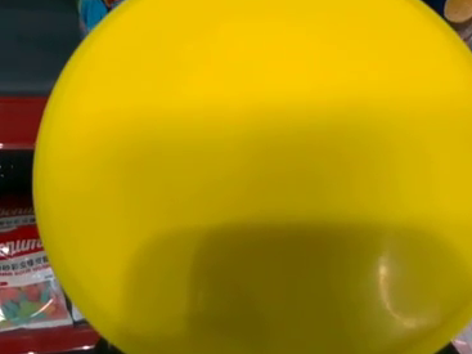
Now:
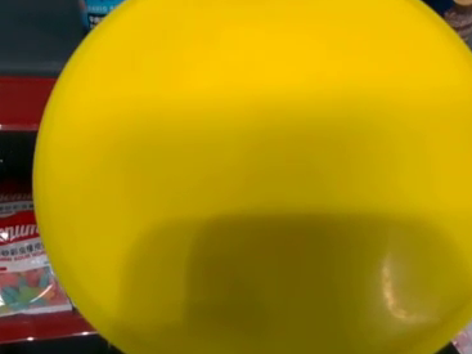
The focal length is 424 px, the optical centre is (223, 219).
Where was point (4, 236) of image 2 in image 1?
[5, 250]
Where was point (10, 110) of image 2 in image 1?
[13, 128]
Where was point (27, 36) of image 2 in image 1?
[29, 57]
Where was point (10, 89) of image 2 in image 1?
[12, 109]
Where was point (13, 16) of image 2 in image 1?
[15, 37]
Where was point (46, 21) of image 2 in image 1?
[47, 41]
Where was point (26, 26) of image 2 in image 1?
[27, 47]
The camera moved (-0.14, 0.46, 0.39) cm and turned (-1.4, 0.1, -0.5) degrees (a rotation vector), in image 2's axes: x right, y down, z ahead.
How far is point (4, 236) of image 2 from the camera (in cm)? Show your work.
Match in image 1: (5, 250)
Lens distortion: small
With the camera's turn undone = (5, 250) rotated by (1.4, -0.1, 0.5) degrees = (4, 238)
Parallax in y = 238 - 236 = 2 px, too small to triangulate
Depth by eye ≈ 67.0 cm
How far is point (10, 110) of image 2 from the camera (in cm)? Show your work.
Match in image 1: (13, 128)
Lens distortion: small
With the camera's turn undone = (13, 128) rotated by (1.4, -0.1, 0.5) degrees = (12, 115)
Parallax in y = 115 - 110 = 5 px, too small to triangulate
Depth by eye ≈ 31.8 cm
